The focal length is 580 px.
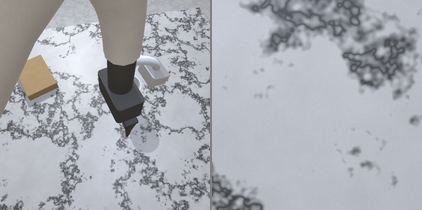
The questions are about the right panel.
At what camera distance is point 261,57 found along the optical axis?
26.6cm

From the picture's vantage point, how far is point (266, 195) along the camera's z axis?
28.6cm

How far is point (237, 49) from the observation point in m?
0.265

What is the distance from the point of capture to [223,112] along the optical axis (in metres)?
0.274

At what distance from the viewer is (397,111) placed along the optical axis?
10.77 inches

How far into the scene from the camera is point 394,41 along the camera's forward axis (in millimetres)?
264

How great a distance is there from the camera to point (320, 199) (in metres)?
0.287
